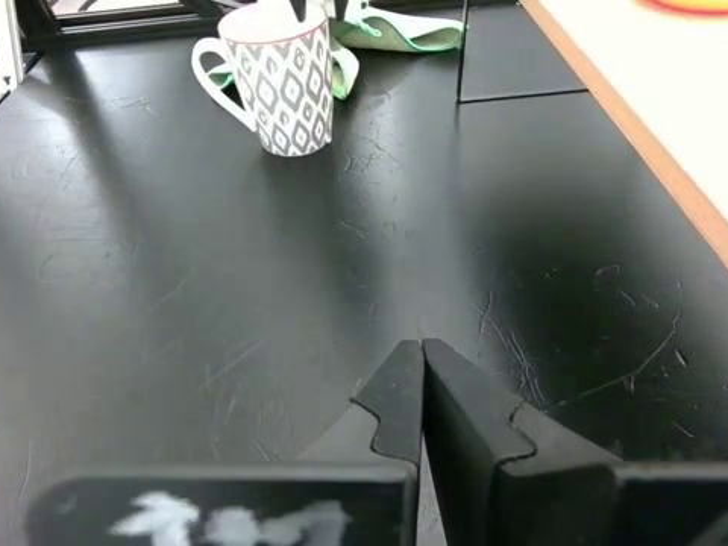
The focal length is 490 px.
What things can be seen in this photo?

A patterned mug, a green and white cloth, a scratched black table, a light board with a brown edge, and gripper fingers.

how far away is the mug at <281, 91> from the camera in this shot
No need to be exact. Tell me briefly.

Around 38cm.

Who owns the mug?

The photo can't tell who owns the mug.

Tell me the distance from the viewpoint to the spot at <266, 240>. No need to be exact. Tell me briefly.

36cm.

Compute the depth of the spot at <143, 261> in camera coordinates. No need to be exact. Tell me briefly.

Maybe 36cm.

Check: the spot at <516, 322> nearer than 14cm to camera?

no

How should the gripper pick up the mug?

Grip it gently by the handle or the rim, and keep it upright.

